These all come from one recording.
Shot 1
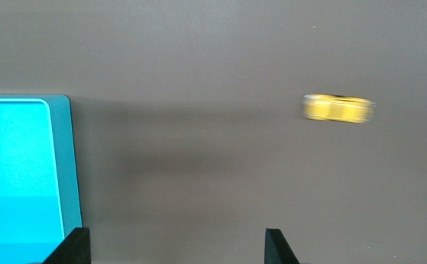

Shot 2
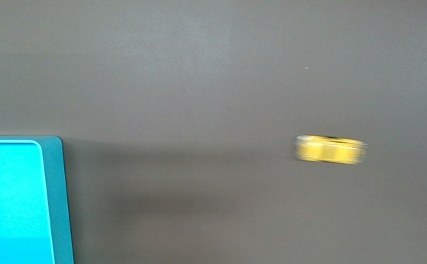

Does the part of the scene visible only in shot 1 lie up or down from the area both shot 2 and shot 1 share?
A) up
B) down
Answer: B)
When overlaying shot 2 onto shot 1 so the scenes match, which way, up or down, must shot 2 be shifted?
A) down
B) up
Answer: B)
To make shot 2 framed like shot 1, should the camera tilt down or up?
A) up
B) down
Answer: B)
